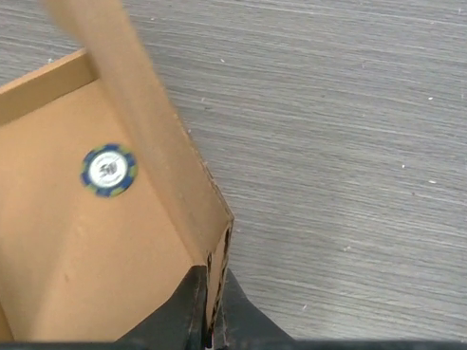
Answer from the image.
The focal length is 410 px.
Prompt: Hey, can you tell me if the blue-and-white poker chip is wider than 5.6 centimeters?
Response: no

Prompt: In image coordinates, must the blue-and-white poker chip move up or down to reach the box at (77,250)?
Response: down

